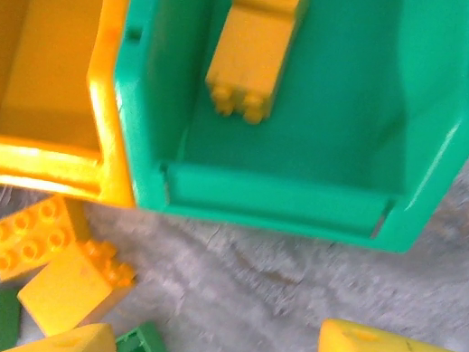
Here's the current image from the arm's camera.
* **width (the yellow brick located at [253, 51]) (inches):** 1.2
* **straight-line distance the green bin located at [429, 105] to the yellow brick located at [253, 51] (inches):** 3.1
* **more distant: the green bin located at [429, 105] or the yellow brick located at [253, 51]:** yellow brick
